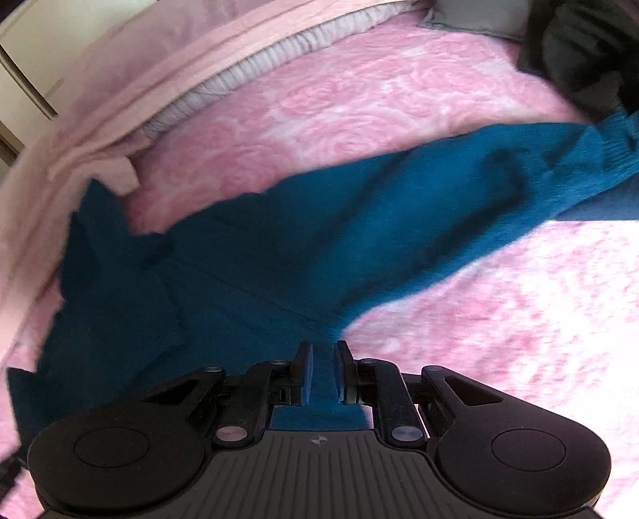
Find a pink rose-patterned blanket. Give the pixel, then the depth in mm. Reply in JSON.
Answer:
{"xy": [359, 100], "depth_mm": 332}

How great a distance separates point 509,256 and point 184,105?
1.622ft

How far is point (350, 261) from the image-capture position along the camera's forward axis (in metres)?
0.240

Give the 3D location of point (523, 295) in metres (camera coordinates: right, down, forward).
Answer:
(0.162, 0.012, 0.189)

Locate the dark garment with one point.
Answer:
[583,52]

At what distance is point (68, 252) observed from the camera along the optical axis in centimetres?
33.1

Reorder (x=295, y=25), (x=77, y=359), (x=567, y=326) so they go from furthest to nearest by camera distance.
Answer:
(x=295, y=25) → (x=77, y=359) → (x=567, y=326)

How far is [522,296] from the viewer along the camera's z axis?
189 mm

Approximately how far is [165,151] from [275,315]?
1.171 feet

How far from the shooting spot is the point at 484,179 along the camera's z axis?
0.751 ft

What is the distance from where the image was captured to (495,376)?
17.4 cm

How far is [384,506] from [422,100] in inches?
15.50

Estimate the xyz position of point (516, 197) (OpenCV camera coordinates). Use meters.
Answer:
(0.176, -0.072, 0.208)

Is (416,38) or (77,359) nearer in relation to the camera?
(77,359)

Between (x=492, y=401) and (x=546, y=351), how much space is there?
162mm

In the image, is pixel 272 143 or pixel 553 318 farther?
pixel 272 143

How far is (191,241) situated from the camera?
29.9cm

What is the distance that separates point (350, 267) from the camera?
23.8cm

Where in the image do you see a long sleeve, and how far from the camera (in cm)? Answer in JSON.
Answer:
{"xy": [459, 208], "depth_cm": 22.8}

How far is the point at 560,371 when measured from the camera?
156 mm

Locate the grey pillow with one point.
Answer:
(475, 15)

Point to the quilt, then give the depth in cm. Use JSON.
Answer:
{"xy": [119, 104], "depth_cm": 31.1}
